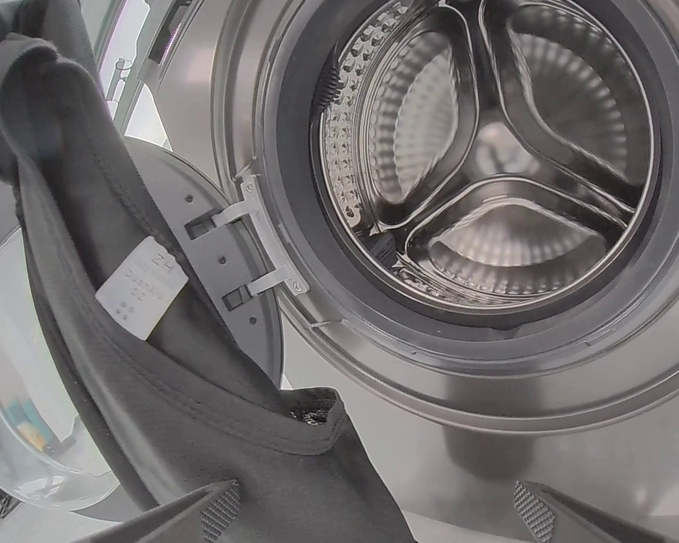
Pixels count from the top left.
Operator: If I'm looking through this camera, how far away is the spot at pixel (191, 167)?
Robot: around 11.6 inches
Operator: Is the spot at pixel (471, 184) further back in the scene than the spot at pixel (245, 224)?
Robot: yes
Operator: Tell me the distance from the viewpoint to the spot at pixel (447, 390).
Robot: around 9.5 inches
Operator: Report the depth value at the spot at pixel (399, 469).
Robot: around 12.7 inches
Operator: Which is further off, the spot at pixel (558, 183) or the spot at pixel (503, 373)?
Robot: the spot at pixel (558, 183)
